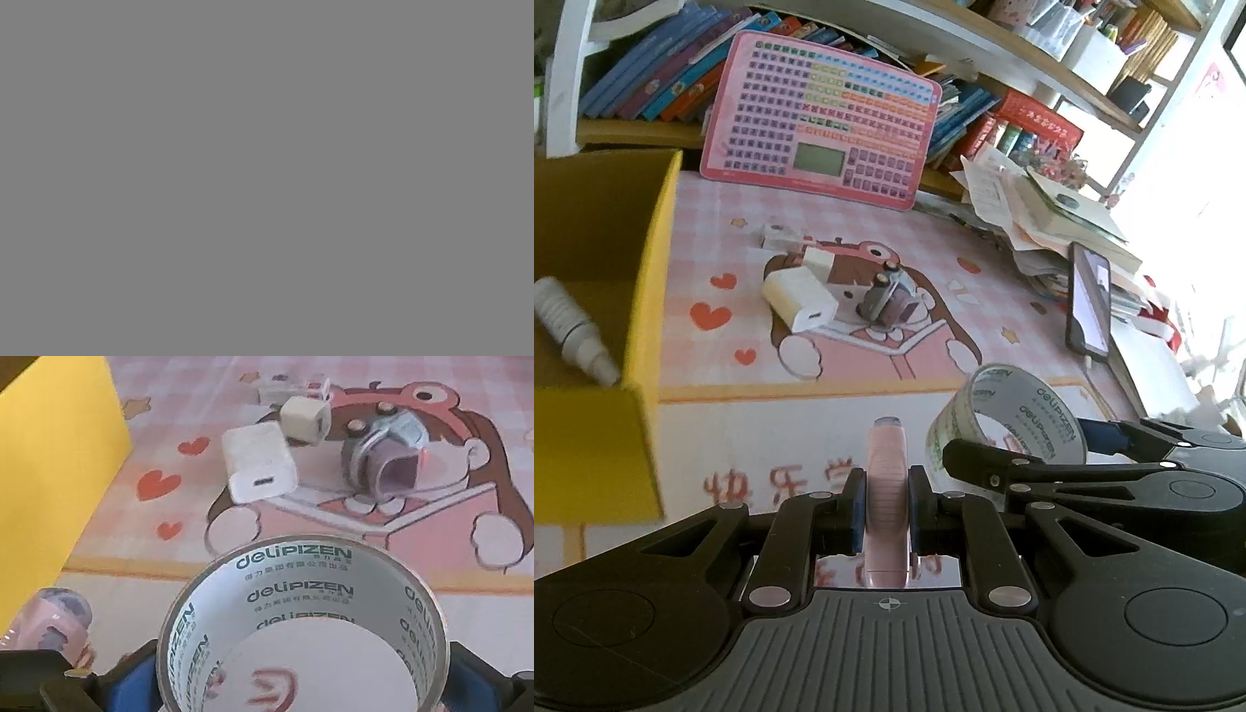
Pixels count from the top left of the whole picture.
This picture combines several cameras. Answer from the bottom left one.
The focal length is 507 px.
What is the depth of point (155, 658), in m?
0.12
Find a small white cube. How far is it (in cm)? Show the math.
Pixel: (306, 421)
Edge pixels: (279, 417), (331, 424)
Size in pixels = √((331 − 279)² + (424 − 417)²) = 52 px
True size ≈ 3.9 cm
Depth = focal length × true size ÷ size in pixels = 507 × 3.9 ÷ 52 = 38.0 cm
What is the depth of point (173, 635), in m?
0.12
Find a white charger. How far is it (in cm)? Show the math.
Pixel: (260, 466)
Edge pixels: (226, 470), (291, 453)
Size in pixels = √((291 − 226)² + (470 − 453)²) = 67 px
True size ≈ 4.4 cm
Depth = focal length × true size ÷ size in pixels = 507 × 4.4 ÷ 67 = 33.3 cm
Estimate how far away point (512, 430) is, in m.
0.37
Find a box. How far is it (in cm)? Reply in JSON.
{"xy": [2, 492], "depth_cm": 24.6}
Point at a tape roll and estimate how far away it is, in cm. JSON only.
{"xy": [303, 661], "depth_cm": 24.8}
